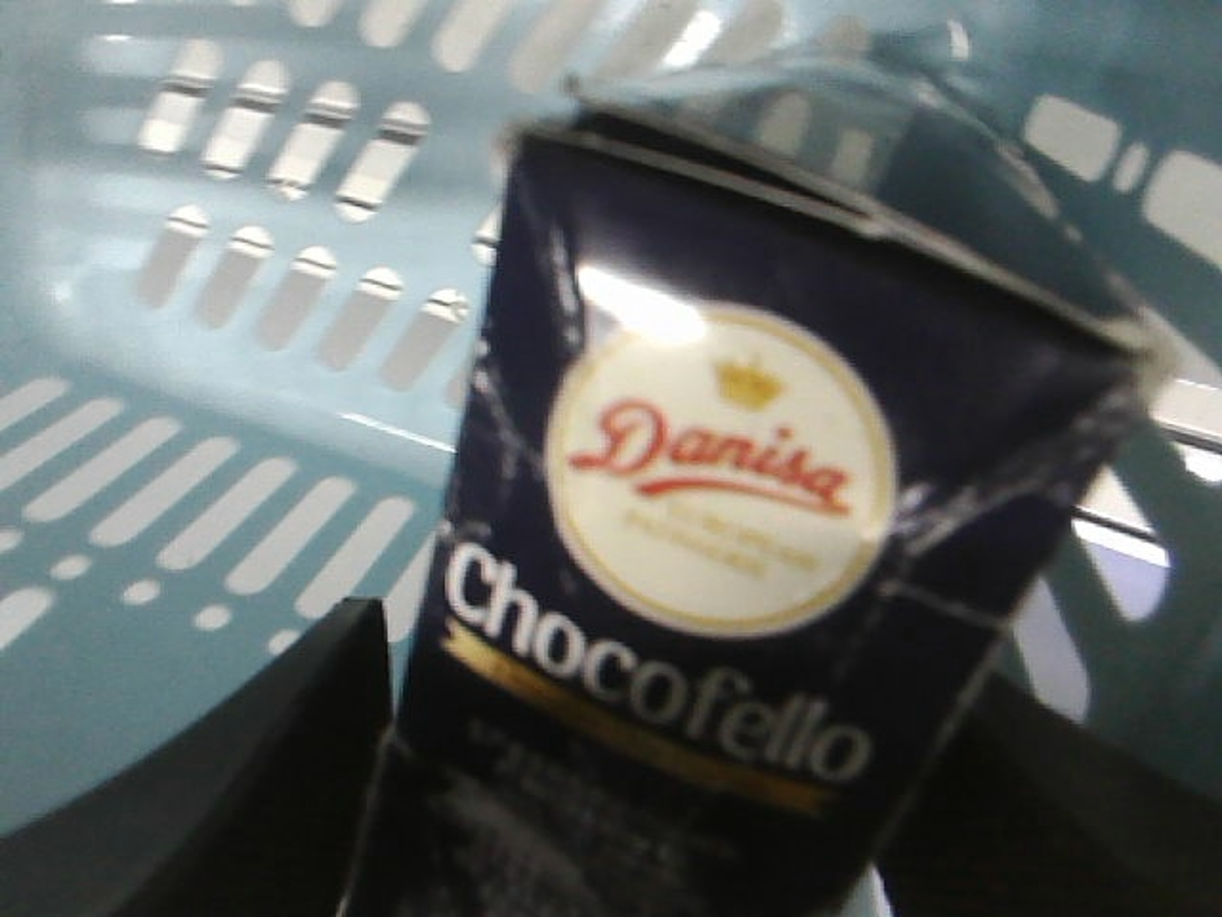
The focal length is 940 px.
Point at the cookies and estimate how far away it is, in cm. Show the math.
Location: (705, 574)
Edges: (445, 504), (1005, 626)
Apparent size = sqrt((1005 - 445)^2 + (626 - 504)^2) = 573 px
True size: about 4.6 cm
Distance from the camera = focal length * true size / apparent size = 940 * 4.6 / 573 = 7.5 cm
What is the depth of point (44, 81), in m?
0.248
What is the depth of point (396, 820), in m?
0.094
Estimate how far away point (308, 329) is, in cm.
24.7
